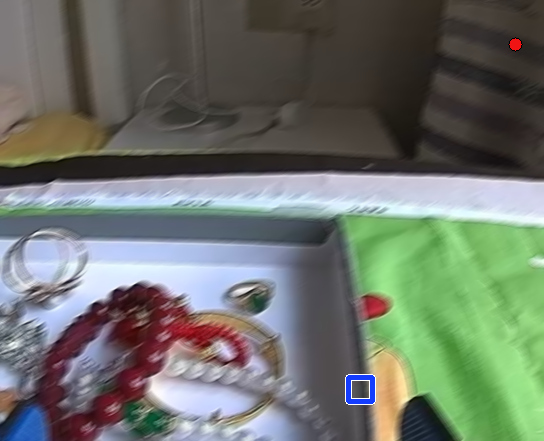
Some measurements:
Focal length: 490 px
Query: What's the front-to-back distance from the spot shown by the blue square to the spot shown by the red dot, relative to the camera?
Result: around 46.5 cm
